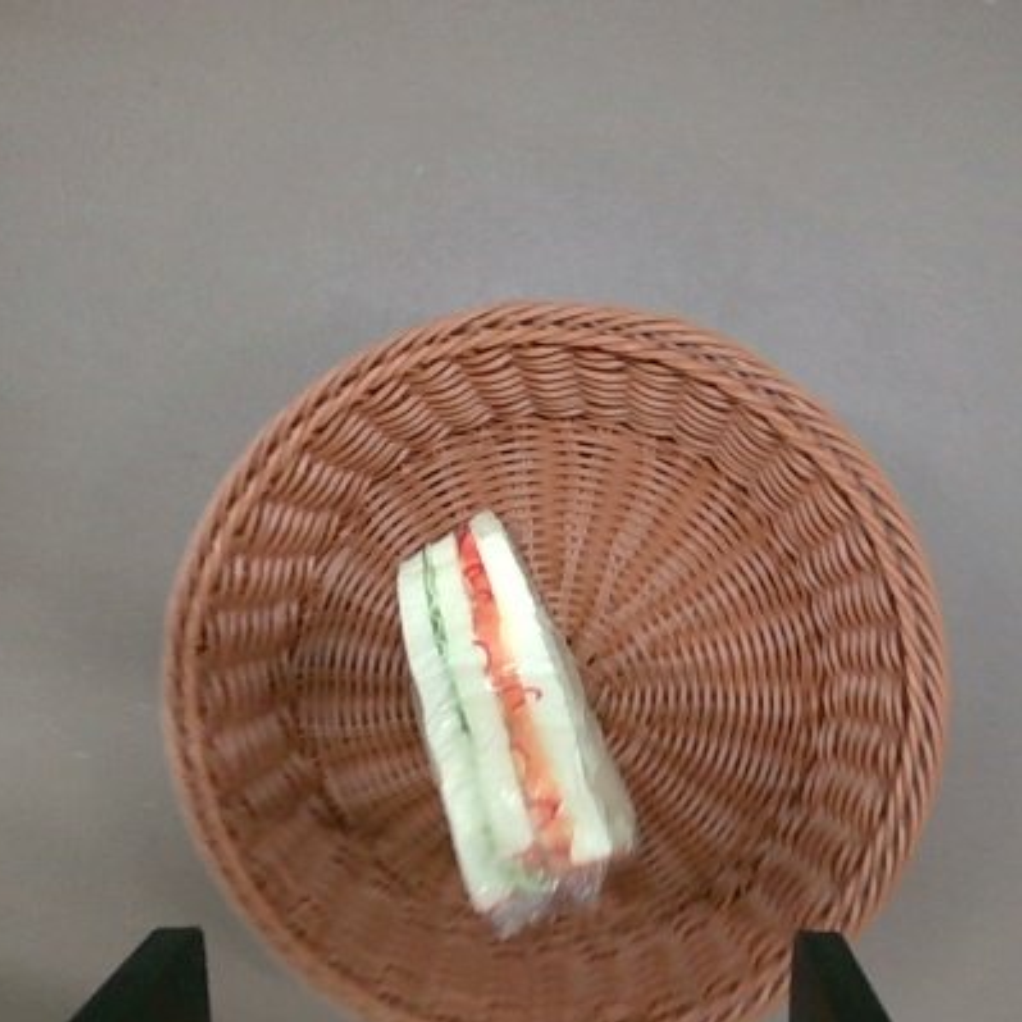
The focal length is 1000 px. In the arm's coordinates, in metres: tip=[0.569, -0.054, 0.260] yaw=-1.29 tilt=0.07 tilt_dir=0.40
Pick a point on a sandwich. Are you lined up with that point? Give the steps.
Sandwich: pixel (503, 726)
Where the gripper would land: (544, 746)
Gap right in the picture ≈ -0.014 m
Gap up in the picture ≈ 0.006 m
Picture right, in the arm's axes = (cos(yaw), sin(yaw)) = (cos(-1.29), sin(-1.29)) = (0.277, -0.961)
Picture up, in the arm's axes = (-sin(yaw), cos(yaw)) = (0.961, 0.277)
Move = gap right × picture right + gap up × picture up = -0.014 × (0.277, -0.961) + 0.006 × (0.961, 0.277) = (0.002, 0.015) m
Goal = tip + move = (0.569, -0.054) + (0.002, 0.015) = (0.571, -0.039) m
Length of the move = √(0.002² + 0.015²) = 0.015 m
Lined up (within 0.02 m)? 0.015 < 0.02, so yes
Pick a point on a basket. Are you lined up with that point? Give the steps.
Basket: pixel (779, 590)
Where the gripper would land: (544, 746)
Gap right in the picture ≈ 0.092 m
Gap up in the picture ≈ 0.044 m
Picture right, in the arm's axes = (cos(yaw), sin(yaw)) = (cos(-1.29), sin(-1.29)) = (0.277, -0.961)
Picture up, in the arm's axes = (-sin(yaw), cos(yaw)) = (0.961, 0.277)
Move = gap right × picture right + gap up × picture up = 0.092 × (0.277, -0.961) + 0.044 × (0.961, 0.277) = (0.068, -0.076) m
Goal = tip + move = (0.569, -0.054) + (0.068, -0.076) = (0.637, -0.130) m
Length of the move = √(0.068² + (-0.076)²) = 0.102 m
Lined up (within 0.02 m)? 0.102 ≥ 0.02, so no
